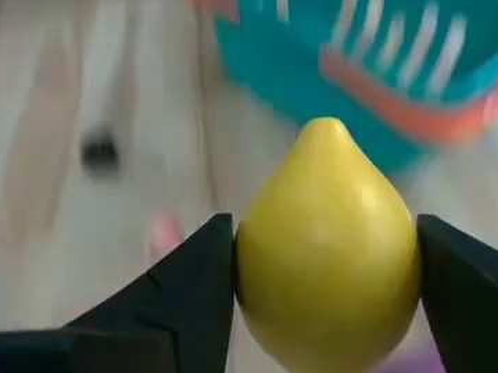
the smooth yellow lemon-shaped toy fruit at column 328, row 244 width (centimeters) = 4
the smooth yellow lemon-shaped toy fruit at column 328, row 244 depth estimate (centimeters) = 9
